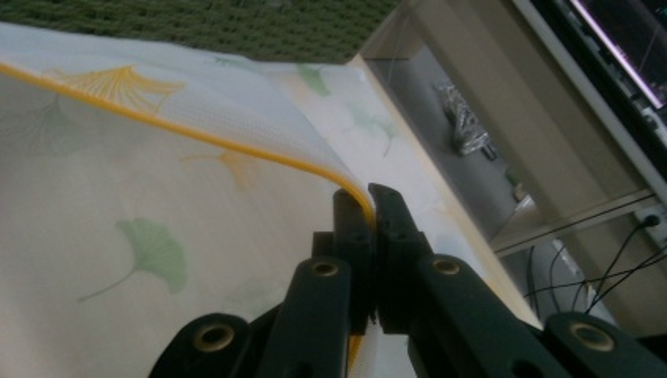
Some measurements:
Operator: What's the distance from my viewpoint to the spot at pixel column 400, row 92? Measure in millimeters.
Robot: It's about 1899 mm away.
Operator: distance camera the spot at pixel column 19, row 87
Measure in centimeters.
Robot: That's 21.1 cm.
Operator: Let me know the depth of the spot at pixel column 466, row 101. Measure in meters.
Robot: 1.495 m from the camera.
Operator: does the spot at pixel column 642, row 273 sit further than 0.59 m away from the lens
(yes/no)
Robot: Yes.
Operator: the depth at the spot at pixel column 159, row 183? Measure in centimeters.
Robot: 23.4 cm from the camera.
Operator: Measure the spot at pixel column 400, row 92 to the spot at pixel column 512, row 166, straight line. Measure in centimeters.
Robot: roughly 74.3 cm
